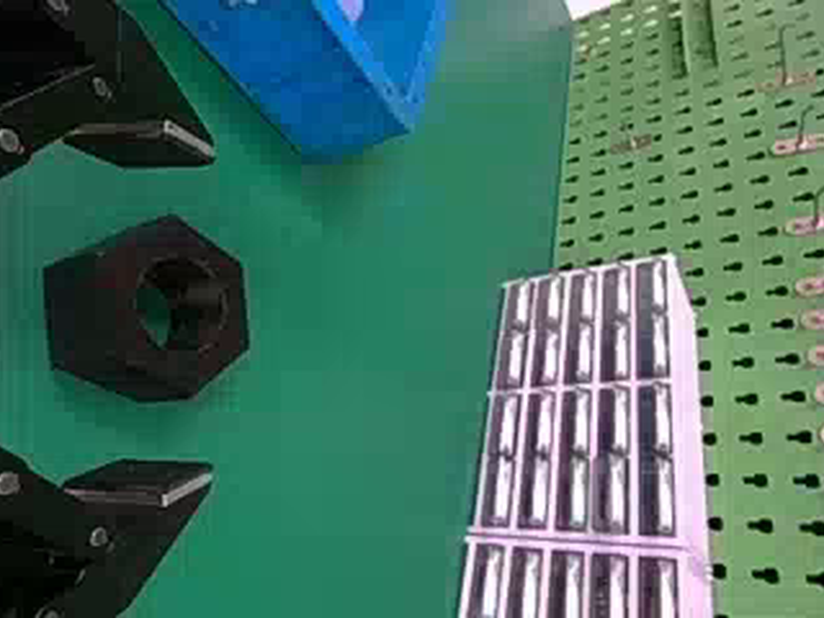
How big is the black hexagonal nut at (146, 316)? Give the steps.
Physical size ≈ 9.3 cm
Opposite edges: (137, 224), (155, 401)
Apparent size = √((155 − 137)² + (401 − 224)²) = 178 px
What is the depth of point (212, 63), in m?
0.384
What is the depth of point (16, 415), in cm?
25.6
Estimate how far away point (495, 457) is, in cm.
63.2
